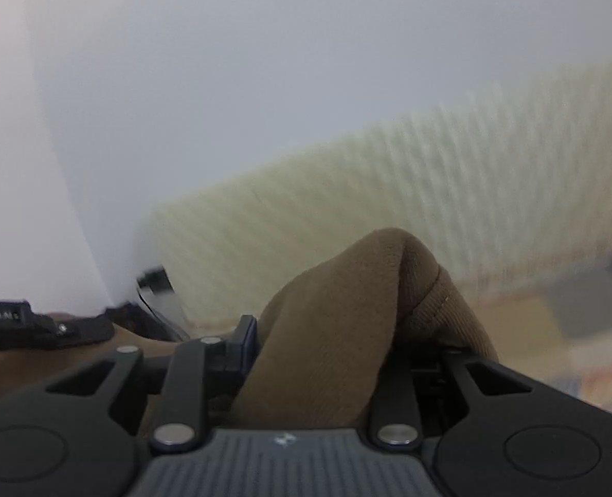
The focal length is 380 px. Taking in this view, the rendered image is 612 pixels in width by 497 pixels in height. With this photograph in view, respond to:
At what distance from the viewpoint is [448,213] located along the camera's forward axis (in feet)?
2.13

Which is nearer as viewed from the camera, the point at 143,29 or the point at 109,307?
the point at 143,29

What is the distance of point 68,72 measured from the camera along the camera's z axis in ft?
3.12

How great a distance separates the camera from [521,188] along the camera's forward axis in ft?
1.94

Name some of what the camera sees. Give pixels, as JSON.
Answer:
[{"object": "brown ribbed knit garment", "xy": [332, 326]}]

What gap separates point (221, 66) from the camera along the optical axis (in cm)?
76.6

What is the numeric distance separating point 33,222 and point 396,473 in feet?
4.70

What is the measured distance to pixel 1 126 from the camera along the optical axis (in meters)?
0.96

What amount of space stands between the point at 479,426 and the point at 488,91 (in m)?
0.67

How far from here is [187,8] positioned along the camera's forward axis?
741 mm

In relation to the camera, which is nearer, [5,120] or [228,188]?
[228,188]

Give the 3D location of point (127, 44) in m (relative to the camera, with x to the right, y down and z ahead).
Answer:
(-0.478, -0.554, 0.833)

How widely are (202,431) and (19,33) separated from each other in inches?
65.42

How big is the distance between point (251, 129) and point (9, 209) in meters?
0.94

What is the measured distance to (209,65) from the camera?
0.78 meters

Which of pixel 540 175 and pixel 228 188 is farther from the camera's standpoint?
pixel 228 188

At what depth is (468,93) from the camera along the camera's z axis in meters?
0.58

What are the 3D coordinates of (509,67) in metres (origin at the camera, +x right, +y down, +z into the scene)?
(0.381, -0.330, 0.567)
